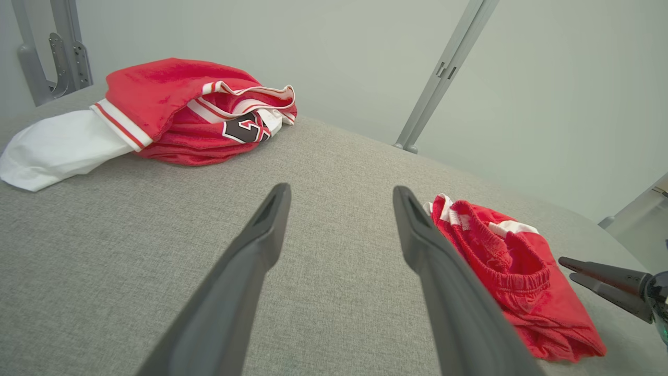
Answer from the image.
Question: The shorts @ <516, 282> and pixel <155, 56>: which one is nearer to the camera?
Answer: the shorts @ <516, 282>

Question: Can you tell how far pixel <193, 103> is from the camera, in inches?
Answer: 9.8 inches

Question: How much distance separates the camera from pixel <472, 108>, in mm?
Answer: 727 millimeters

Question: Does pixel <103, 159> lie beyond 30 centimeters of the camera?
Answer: no

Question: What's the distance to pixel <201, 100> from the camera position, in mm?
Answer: 253 millimeters

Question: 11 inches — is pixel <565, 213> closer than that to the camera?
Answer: no

